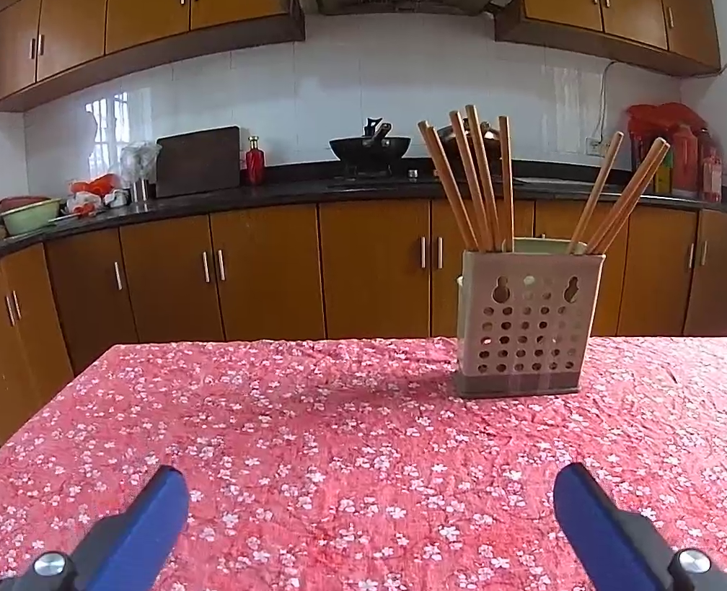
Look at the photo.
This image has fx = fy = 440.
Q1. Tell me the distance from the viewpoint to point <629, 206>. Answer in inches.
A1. Approximately 12.7 inches.

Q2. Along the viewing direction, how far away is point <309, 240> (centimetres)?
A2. Around 149.3 centimetres.

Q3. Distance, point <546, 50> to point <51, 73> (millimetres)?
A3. Roughly 2301 millimetres.

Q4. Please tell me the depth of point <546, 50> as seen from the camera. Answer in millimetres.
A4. 1806 millimetres from the camera.

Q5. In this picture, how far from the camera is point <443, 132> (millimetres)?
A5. Its depth is about 1653 millimetres.

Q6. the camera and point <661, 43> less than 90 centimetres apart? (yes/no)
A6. no

